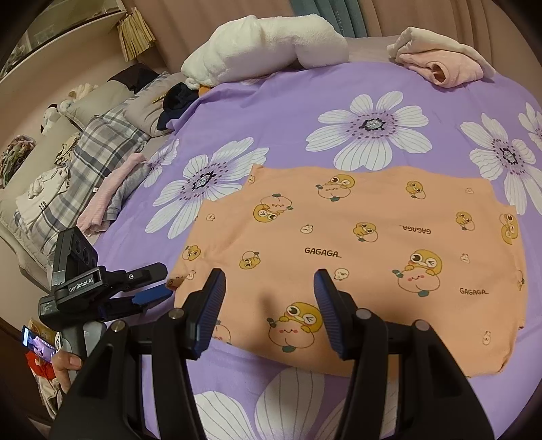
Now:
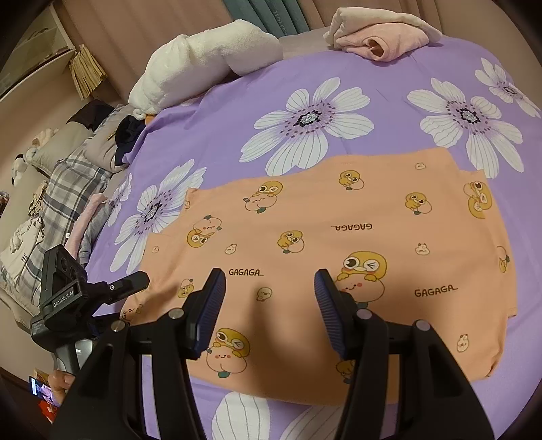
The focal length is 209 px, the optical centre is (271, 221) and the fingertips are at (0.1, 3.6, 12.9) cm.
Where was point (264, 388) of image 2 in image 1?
[325, 364]
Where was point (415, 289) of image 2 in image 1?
[460, 287]
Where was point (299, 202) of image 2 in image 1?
[371, 199]
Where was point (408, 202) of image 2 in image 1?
[458, 218]
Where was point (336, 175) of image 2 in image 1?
[403, 183]
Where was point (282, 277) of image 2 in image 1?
[358, 261]
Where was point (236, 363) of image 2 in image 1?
[304, 337]
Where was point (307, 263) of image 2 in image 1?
[380, 252]
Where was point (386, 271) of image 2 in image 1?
[441, 269]
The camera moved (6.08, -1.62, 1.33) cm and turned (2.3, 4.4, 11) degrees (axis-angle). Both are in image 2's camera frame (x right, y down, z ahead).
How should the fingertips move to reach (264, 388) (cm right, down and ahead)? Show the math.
Match in image 1: (325, 364)
Lens distortion: too large to triangulate
Estimated depth ≈ 11.5 cm
Right of the camera ≈ -0.6 cm
Down from the camera ≈ 12.2 cm
From the fingertips = (right, down, depth) − fingertips = (-0.6, 12.2, 11.5) − (0.1, 3.6, 12.9) = (-0.7, 8.6, -1.4) cm
Between the fingers? no
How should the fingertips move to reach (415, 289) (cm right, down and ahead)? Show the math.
Match in image 1: (460, 287)
Lens distortion: too large to triangulate
Estimated depth ≈ 11.2 cm
Right of the camera ≈ 9.8 cm
Down from the camera ≈ 4.6 cm
From the fingertips = (right, down, depth) − fingertips = (9.8, 4.6, 11.2) − (0.1, 3.6, 12.9) = (9.7, 1.0, -1.7) cm
Between the fingers? no
